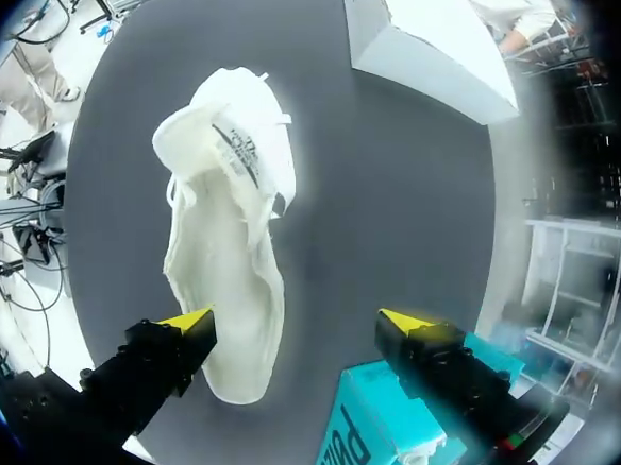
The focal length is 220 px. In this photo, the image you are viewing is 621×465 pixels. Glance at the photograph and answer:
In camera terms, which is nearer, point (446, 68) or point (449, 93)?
point (446, 68)

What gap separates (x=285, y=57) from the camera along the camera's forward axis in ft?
0.708

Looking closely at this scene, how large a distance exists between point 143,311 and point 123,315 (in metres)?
0.036

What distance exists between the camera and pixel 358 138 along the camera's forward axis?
24.6 centimetres

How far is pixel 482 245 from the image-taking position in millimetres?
315

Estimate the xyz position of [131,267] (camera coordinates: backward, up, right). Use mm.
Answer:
(-197, -41, -207)

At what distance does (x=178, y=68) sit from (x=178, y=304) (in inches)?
11.38

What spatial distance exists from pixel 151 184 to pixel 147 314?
0.156 metres

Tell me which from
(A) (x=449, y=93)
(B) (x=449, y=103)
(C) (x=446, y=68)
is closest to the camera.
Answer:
(C) (x=446, y=68)

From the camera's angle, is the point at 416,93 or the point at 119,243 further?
the point at 416,93

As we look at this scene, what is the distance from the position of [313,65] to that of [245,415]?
499 millimetres

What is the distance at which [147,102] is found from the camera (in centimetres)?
18.2

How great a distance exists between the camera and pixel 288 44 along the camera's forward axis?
0.214 m

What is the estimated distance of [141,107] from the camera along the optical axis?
0.595 ft

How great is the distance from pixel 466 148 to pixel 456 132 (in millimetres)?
32

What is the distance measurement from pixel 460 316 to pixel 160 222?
0.480 m

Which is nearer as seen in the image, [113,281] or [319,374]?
[113,281]

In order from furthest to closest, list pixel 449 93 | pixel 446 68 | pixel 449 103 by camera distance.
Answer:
pixel 449 103 > pixel 449 93 > pixel 446 68

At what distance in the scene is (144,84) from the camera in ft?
0.579

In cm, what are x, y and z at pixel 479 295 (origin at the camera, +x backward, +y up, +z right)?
(-32.7, -12.0, 32.4)

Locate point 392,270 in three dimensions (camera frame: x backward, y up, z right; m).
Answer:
(-0.270, -0.048, 0.105)

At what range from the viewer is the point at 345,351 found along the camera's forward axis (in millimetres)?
267

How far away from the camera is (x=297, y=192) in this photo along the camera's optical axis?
235 millimetres
